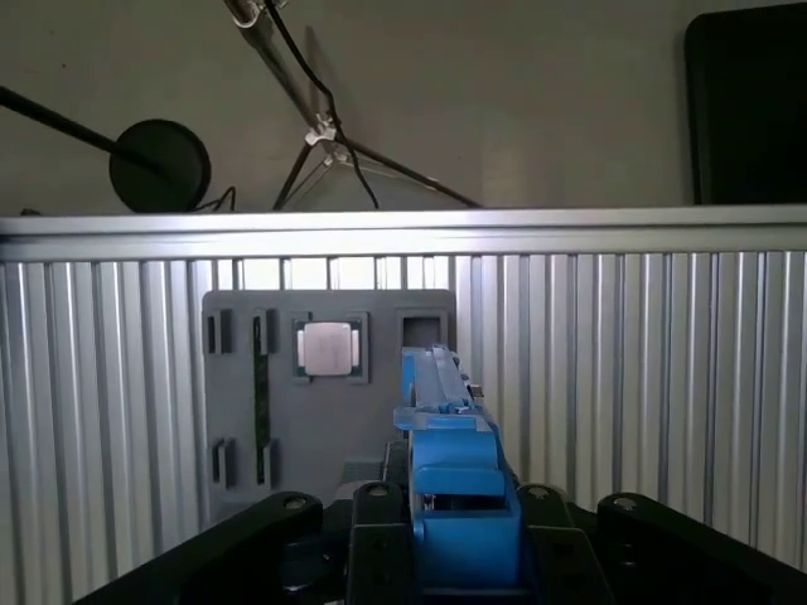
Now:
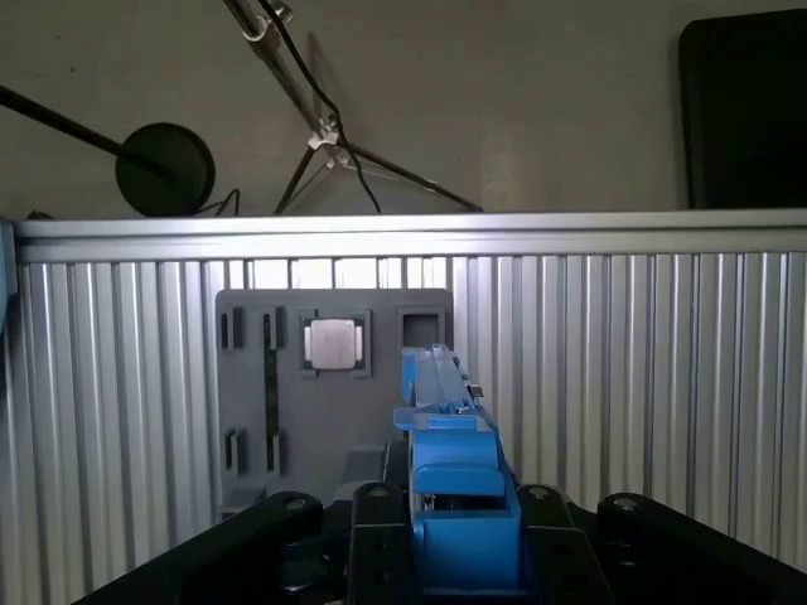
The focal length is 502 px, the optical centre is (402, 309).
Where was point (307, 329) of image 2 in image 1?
[300, 333]
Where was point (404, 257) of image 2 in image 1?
[403, 256]
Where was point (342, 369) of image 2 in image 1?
[337, 376]
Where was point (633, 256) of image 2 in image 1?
[648, 255]
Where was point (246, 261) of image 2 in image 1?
[235, 260]
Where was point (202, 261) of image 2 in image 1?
[188, 260]
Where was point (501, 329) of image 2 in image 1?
[507, 332]
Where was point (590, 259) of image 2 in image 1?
[602, 257]
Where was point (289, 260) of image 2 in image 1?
[281, 259]
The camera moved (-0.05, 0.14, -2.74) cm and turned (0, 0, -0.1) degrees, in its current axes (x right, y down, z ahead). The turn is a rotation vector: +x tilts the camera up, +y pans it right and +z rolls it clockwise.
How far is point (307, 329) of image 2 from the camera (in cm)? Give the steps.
Same point in image 1: (300, 333)
Lens distortion: small
Without the rotation = (300, 333) rotated by (0, 0, 0.1) degrees = (300, 333)
Shift in x = 300 - 307 = -7 px, too small to triangulate
Estimated depth ≈ 42.7 cm
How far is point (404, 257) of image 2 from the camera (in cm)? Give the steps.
Same point in image 1: (403, 256)
Lens distortion: small
Without the rotation = (403, 256) rotated by (0, 0, 0.1) degrees = (403, 256)
Shift in x = 403 - 404 = -1 px, too small to triangulate
Estimated depth ≈ 44.6 cm
